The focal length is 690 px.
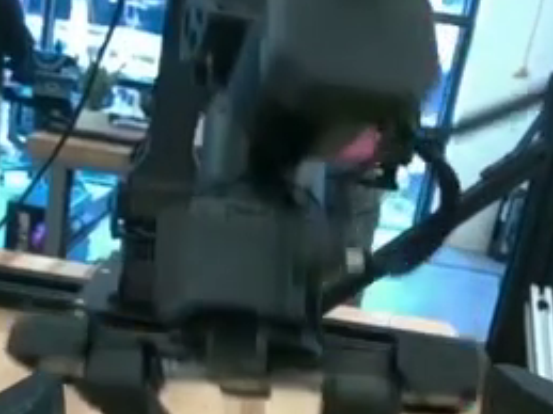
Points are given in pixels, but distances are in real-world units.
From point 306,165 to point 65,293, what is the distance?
19.19 inches

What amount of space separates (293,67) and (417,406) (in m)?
0.14

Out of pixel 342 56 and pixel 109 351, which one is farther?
pixel 109 351

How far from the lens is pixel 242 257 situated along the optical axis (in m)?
0.22

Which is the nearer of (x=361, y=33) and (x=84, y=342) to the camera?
(x=361, y=33)

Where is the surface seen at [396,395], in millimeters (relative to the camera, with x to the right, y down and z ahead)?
(42, 67, 245)

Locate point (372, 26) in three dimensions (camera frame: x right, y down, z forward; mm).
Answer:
(30, -57, 232)

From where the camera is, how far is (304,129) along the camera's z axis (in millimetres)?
238

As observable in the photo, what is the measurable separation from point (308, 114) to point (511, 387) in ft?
0.47

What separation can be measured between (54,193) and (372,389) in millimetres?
1823

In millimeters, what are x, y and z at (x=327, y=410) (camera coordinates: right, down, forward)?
(18, 73, 244)

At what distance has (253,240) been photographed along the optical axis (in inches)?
8.70

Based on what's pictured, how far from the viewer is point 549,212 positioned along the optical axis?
2.153ft

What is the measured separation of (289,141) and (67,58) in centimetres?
360.5

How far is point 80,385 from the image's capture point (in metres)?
0.25

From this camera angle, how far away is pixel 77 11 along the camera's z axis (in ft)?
12.42

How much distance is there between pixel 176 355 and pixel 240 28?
13.8cm

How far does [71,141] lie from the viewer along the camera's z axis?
1913mm

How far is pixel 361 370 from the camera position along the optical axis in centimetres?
25.1

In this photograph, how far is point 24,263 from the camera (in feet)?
2.52
